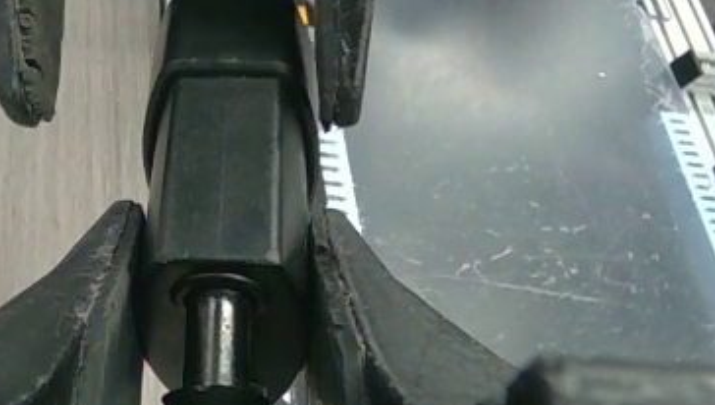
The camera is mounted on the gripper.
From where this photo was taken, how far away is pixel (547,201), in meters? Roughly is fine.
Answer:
It's about 0.69 meters away.
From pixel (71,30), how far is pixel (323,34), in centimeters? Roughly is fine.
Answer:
My estimate is 48 centimeters.
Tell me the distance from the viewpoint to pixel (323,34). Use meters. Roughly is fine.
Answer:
Depth: 0.12 meters.
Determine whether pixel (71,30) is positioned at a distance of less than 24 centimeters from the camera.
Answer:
no
